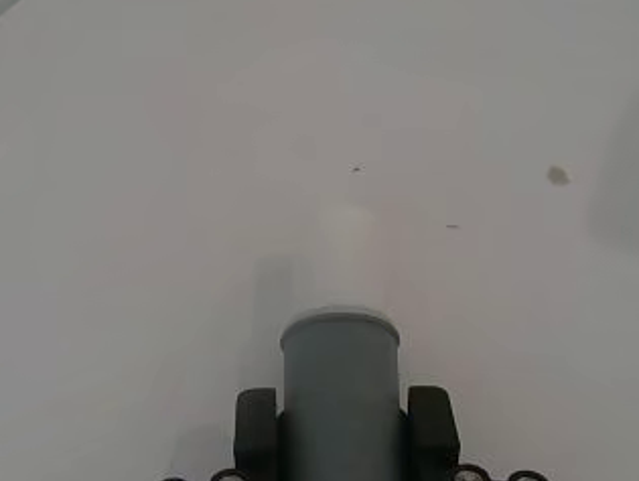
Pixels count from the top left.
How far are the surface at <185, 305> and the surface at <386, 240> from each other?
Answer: 5 centimeters
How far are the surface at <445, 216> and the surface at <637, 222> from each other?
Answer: 5 centimeters
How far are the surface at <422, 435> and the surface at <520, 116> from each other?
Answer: 10 centimeters
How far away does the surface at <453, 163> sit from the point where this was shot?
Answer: 20 centimeters
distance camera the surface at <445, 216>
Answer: 19 centimeters
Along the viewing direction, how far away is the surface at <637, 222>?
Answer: 19 centimeters
